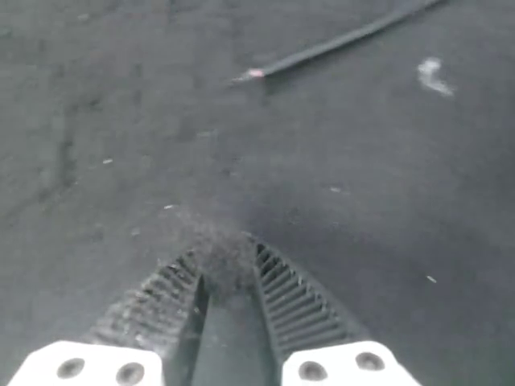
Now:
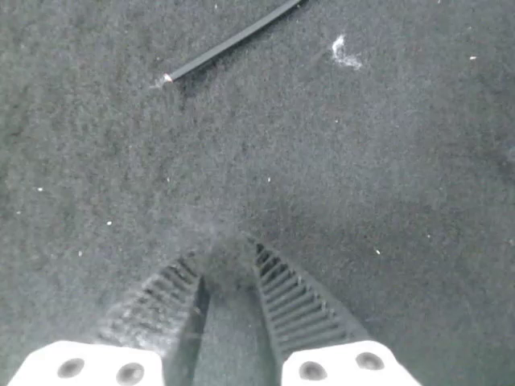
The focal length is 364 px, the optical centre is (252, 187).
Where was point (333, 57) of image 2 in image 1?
[420, 78]
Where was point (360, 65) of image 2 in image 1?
[449, 92]
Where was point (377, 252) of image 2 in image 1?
[433, 280]
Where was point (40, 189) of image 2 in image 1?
[106, 161]
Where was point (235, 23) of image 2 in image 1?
[325, 28]
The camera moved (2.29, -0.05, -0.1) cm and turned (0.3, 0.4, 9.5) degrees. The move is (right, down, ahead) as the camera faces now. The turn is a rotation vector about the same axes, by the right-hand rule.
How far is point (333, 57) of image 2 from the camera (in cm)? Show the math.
Same point in image 1: (420, 78)
Lens distortion: small
Corrected for the turn = (420, 78) rotated by (-0.3, -0.4, -9.5) degrees = (397, 55)
Parallax in x = 397 - 333 = 64 px
Pixels from centre = 397 - 252 = 145 px
Depth = (focal length · move right - pixels from centre · move ahead) / parallax = (364 · 2.29 - 145 · (-0.1)) / 64 = (833.56 - (-14.5)) / 64 = 848.06 / 64 = 13.3 cm
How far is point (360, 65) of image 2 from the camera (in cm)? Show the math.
Same point in image 1: (449, 92)
Lens distortion: small
Corrected for the turn = (449, 92) rotated by (-0.3, -0.4, -9.5) degrees = (427, 64)
Parallax in x = 427 - 360 = 67 px
Pixels from centre = 427 - 252 = 175 px
Depth = (focal length · move right - pixels from centre · move ahead) / parallax = (364 · 2.29 - 175 · (-0.1)) / 67 = (833.56 - (-17.5)) / 67 = 851.06 / 67 = 12.7 cm
